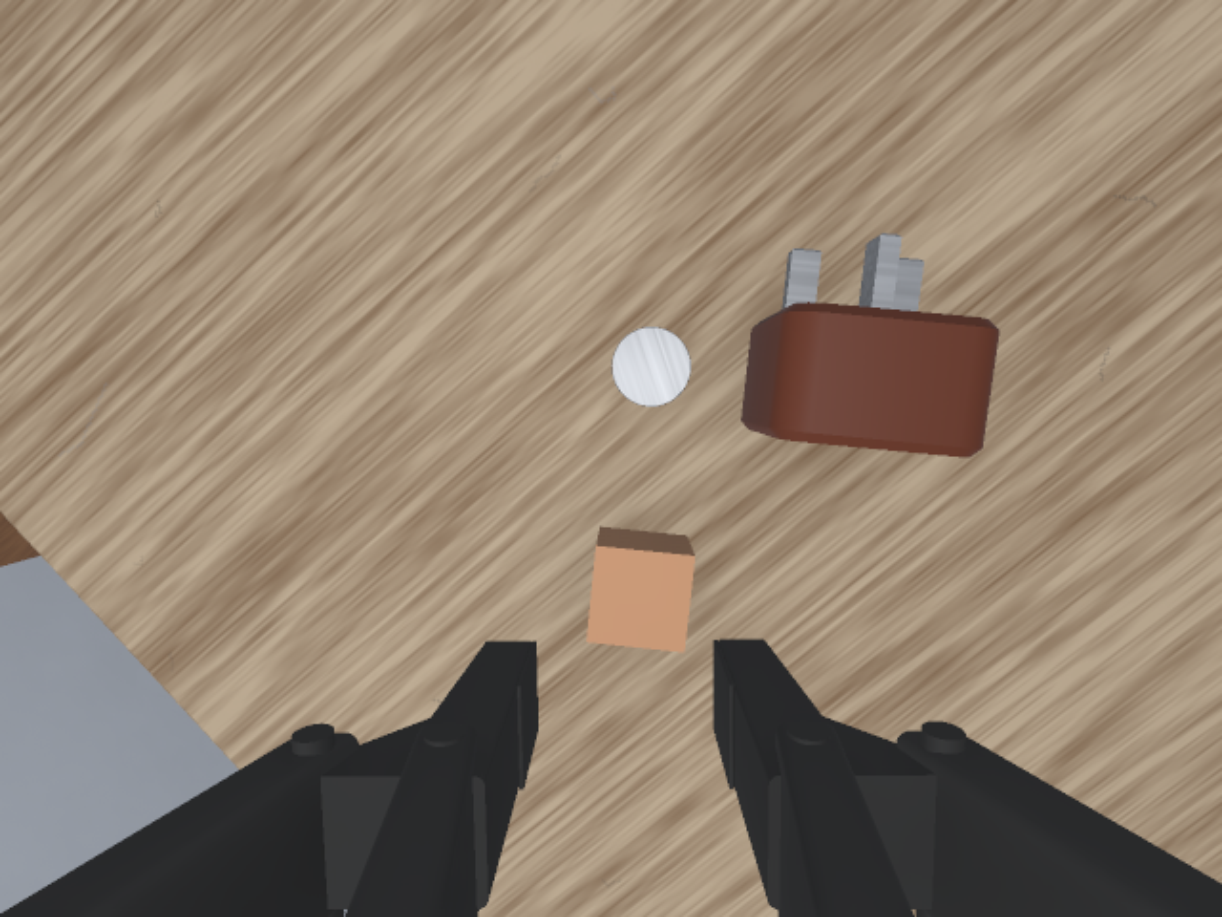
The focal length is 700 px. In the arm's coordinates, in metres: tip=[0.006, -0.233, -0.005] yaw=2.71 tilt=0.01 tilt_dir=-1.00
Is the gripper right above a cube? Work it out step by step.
Cube: pixel (640, 589)
Going straight down, the gripper lands at: (626, 618)
Offset right in the image ≈ 0.004 m
Offset up in the image ≈ 0.006 m
Image right, in the arm's axes = (cos(yaw), sin(yaw)) = (cos(2.71), sin(2.71)) = (-0.908, 0.418)
Image up, in the arm's axes = (-sin(yaw), cos(yaw)) = (-0.418, -0.908)
Move = offset right × image right + offset up × image up = 0.004 × (-0.908, 0.418) + 0.006 × (-0.418, -0.908) = (-0.006, -0.004) m
Target = tip + move = (0.006, -0.233) + (-0.006, -0.004) = (0.000, -0.237) m
Distance to move = √((-0.006)² + (-0.004)²) = 0.007 m
Lined up (within 0.02 m)? 0.007 < 0.02, so yes
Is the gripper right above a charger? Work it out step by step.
Charger: pixel (869, 363)
Going straight down, the gripper lands at: (626, 618)
Offset right in the image ≈ 0.043 m
Offset up in the image ≈ 0.054 m
Image right, in the arm's axes = (cos(yaw), sin(yaw)) = (cos(2.71), sin(2.71)) = (-0.908, 0.418)
Image up, in the arm's axes = (-sin(yaw), cos(yaw)) = (-0.418, -0.908)
Move = offset right × image right + offset up × image up = 0.043 × (-0.908, 0.418) + 0.054 × (-0.418, -0.908) = (-0.062, -0.031) m
Target = tip + move = (0.006, -0.233) + (-0.062, -0.031) = (-0.056, -0.264) m
Distance to move = √((-0.062)² + (-0.031)²) = 0.069 m
Lined up (within 0.02 m)? 0.069 ≥ 0.02, so no
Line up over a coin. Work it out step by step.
Coin: pixel (652, 365)
Going straight down, the gripper lands at: (626, 618)
Offset right in the image ≈ 0.007 m
Offset up in the image ≈ 0.055 m
Image right, in the arm's axes = (cos(yaw), sin(yaw)) = (cos(2.71), sin(2.71)) = (-0.908, 0.418)
Image up, in the arm's axes = (-sin(yaw), cos(yaw)) = (-0.418, -0.908)
Move = offset right × image right + offset up × image up = 0.007 × (-0.908, 0.418) + 0.055 × (-0.418, -0.908) = (-0.029, -0.047) m
Target = tip + move = (0.006, -0.233) + (-0.029, -0.047) = (-0.023, -0.280) m
Distance to move = √((-0.029)² + (-0.047)²) = 0.055 m
Lined up to begin with (within 0.02 m)? 0.055 ≥ 0.02, so no
